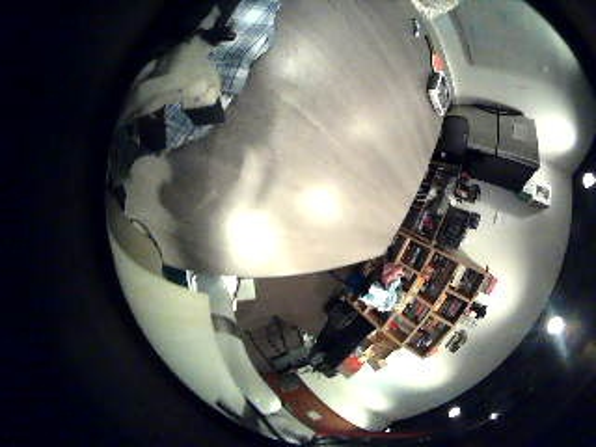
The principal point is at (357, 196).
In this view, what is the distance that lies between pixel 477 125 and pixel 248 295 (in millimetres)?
3038

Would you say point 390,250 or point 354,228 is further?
point 390,250

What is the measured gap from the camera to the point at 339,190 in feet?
0.996

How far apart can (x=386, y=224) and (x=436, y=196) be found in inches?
74.65

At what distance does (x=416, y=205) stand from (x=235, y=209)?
6.980 feet

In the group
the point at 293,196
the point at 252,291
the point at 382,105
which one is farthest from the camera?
the point at 252,291

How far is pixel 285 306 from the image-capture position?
3.947ft

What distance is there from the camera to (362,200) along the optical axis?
363 millimetres

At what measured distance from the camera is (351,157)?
0.970 feet

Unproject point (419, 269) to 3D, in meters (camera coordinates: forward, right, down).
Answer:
(1.834, 0.930, 1.079)

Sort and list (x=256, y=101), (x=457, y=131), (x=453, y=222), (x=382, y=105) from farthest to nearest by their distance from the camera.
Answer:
(x=453, y=222)
(x=457, y=131)
(x=382, y=105)
(x=256, y=101)

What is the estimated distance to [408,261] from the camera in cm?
189.3

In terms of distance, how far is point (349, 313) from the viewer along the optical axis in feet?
5.100

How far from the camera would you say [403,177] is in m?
0.484

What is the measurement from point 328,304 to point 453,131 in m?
2.756

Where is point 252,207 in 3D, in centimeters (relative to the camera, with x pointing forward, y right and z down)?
(18.8, -16.6, 1.7)

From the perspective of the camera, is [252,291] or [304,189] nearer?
[304,189]

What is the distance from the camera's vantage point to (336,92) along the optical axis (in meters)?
0.221

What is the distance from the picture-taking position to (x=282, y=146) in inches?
7.66

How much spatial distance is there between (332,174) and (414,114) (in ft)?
1.221

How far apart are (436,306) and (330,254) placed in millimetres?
1906

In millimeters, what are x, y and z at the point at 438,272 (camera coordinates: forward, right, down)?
(1607, 1115, 1047)

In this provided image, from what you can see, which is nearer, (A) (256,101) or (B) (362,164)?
(A) (256,101)
